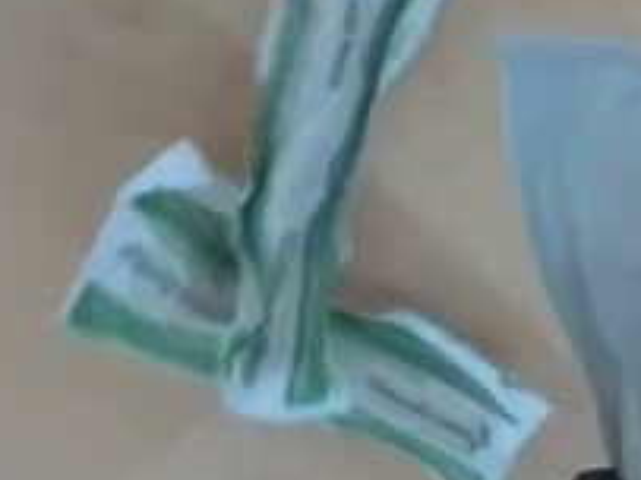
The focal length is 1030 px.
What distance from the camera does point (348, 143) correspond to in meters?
0.155

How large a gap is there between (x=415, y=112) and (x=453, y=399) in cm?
5.3

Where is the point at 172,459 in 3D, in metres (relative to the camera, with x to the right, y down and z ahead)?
(-0.026, 0.041, 0.193)

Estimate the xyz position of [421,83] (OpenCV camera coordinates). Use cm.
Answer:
(1.6, -2.4, 15.8)

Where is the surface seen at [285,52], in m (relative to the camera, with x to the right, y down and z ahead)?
(-0.004, -0.026, 0.152)

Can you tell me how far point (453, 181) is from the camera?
0.541 ft

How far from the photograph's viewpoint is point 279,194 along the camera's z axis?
0.155 m

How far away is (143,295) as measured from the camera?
0.171 metres

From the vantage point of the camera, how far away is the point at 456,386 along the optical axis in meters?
0.179

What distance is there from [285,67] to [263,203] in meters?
0.020

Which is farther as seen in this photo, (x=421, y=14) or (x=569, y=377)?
(x=569, y=377)

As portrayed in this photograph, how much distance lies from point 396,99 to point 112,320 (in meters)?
0.059

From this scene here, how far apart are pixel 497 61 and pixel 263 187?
0.040 m

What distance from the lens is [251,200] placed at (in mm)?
157

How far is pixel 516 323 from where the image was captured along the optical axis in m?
0.176

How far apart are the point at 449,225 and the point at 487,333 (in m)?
0.022

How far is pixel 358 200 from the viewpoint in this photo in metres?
0.167

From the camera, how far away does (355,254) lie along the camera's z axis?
17.3cm

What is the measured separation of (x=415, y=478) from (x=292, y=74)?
8.4 cm

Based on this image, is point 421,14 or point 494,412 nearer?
point 421,14
